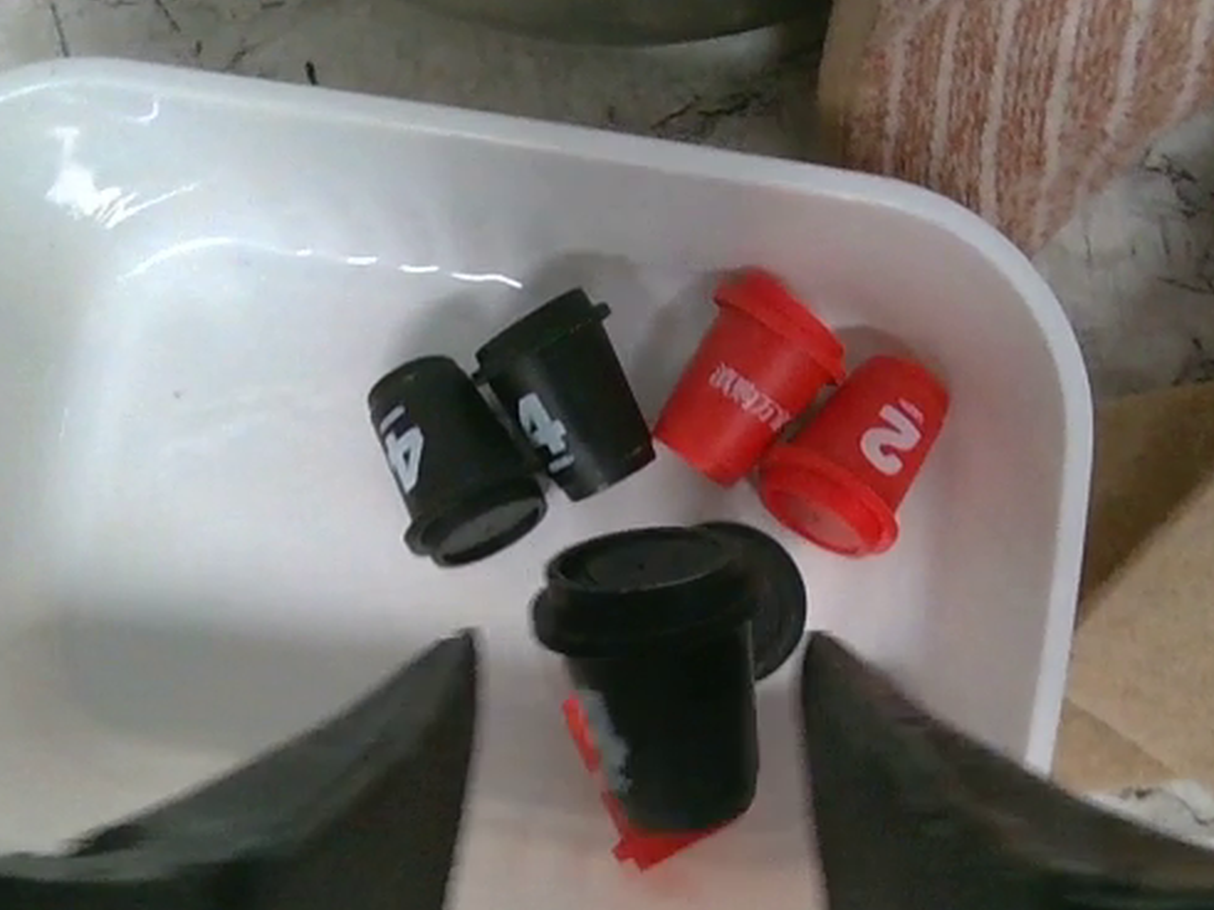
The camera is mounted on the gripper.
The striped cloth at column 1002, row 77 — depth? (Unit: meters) 0.213 m.
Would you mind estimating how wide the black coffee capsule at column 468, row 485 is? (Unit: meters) 0.027 m.
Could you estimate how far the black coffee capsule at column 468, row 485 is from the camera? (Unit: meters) 0.214 m.
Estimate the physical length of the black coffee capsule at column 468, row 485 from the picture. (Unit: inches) 1.9 in.
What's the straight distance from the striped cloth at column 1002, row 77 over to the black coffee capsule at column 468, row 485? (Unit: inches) 5.8 in.
